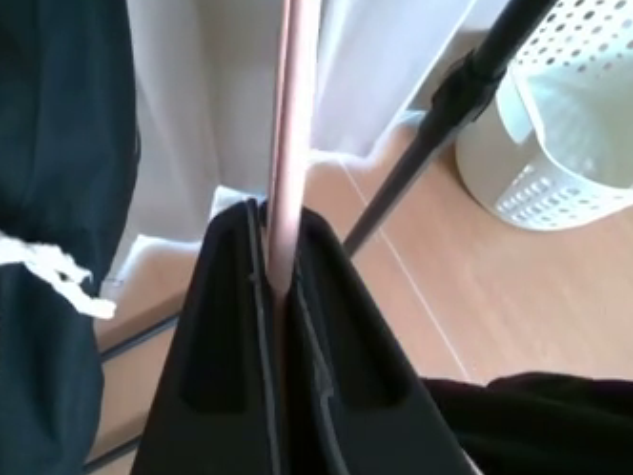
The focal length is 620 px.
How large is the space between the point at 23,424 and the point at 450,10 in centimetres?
70.4

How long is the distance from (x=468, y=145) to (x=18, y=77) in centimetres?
105.3

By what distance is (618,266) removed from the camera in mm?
1289

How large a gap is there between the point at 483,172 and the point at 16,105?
1.026 metres

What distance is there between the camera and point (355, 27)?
86.0cm

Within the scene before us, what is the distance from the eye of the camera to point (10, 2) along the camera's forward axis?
236 mm

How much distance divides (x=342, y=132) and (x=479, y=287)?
0.393 m

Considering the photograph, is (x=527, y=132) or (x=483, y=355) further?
(x=483, y=355)

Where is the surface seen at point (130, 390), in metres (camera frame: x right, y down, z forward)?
(-0.339, 0.277, 1.094)

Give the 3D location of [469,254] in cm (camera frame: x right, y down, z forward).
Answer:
(28.5, 3.3, 125.4)

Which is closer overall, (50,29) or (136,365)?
(50,29)

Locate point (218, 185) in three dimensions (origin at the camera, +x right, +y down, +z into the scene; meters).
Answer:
(-0.190, -0.098, 1.172)

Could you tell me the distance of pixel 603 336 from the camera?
4.091 feet

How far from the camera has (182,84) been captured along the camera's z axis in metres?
0.677

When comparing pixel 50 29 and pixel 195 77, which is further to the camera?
pixel 195 77

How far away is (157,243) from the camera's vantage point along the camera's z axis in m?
1.166

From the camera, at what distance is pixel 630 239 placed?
1308 millimetres

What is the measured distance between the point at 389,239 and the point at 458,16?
0.510 m

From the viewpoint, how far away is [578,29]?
1.206 meters

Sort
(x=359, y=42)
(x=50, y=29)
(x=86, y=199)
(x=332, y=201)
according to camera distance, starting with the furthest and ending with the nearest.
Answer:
(x=332, y=201), (x=359, y=42), (x=86, y=199), (x=50, y=29)

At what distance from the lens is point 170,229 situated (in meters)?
1.088

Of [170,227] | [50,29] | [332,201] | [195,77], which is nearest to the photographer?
[50,29]

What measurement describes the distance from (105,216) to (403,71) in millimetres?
678
